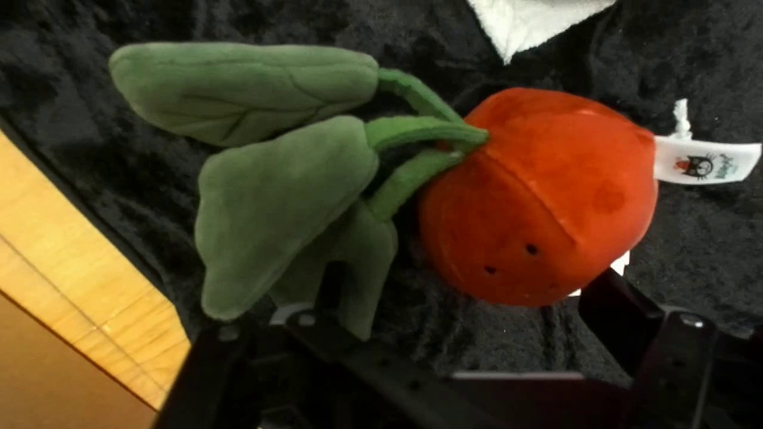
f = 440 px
Verify: width of the round orange-red plush toy > 30 millimetres?
Answer: Yes
